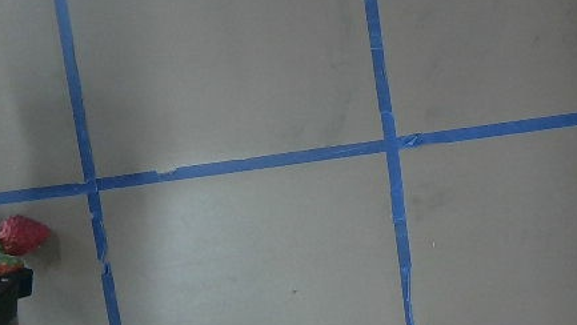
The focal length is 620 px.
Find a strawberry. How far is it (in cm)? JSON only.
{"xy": [21, 233], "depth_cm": 48.1}
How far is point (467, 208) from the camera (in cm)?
49.7
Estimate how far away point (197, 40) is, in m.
0.485
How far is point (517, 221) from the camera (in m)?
0.498
